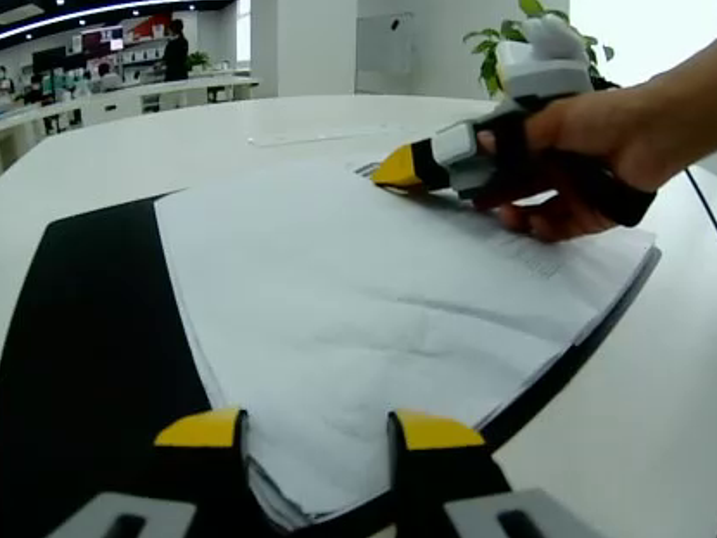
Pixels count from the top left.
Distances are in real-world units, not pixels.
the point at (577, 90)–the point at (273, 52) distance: 278.2 cm
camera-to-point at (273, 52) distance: 238.7 cm
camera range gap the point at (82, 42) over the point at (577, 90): 270.3 cm
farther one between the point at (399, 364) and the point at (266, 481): The point at (399, 364)
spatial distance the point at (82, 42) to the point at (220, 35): 309.5 cm
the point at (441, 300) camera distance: 18.4 cm
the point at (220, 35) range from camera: 543.6 cm
